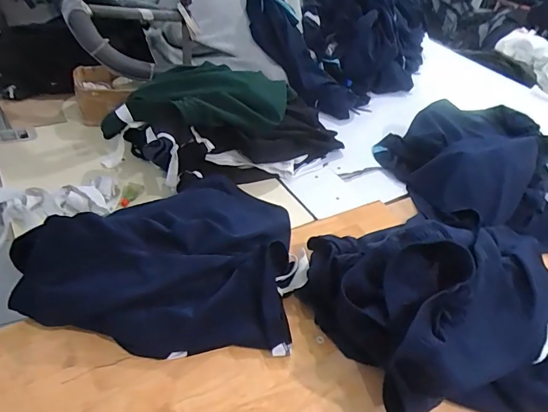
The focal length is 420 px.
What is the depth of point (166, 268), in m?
0.63
